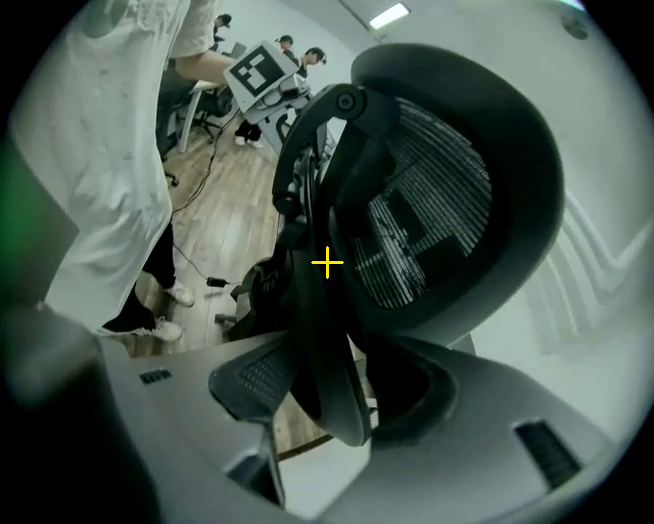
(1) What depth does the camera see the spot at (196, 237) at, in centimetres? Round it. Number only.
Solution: 91
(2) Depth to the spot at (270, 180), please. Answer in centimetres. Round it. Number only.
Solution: 175
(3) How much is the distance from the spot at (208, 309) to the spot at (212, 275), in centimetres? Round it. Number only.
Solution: 23
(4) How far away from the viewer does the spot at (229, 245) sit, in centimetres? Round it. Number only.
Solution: 107
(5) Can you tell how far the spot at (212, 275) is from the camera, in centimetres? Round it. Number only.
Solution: 89
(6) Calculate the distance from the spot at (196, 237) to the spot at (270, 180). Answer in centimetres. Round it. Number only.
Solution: 121
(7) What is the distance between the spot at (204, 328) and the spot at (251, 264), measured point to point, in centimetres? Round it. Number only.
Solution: 57
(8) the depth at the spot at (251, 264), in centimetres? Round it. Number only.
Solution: 114
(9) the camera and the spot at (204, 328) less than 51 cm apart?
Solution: no
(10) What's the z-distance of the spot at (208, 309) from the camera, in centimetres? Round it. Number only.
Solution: 79
